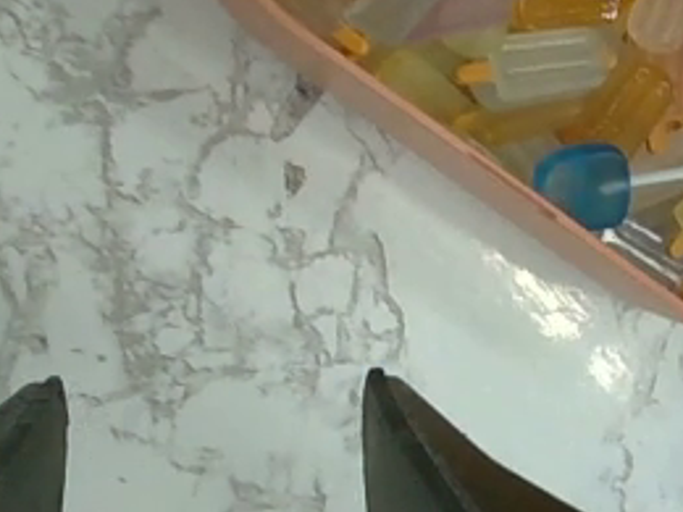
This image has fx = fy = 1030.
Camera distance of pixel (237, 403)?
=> The estimated depth of pixel (237, 403) from the camera is 258 mm.
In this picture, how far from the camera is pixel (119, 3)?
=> In camera coordinates, pixel (119, 3) has a depth of 237 mm.
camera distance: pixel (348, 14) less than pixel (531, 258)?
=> Yes
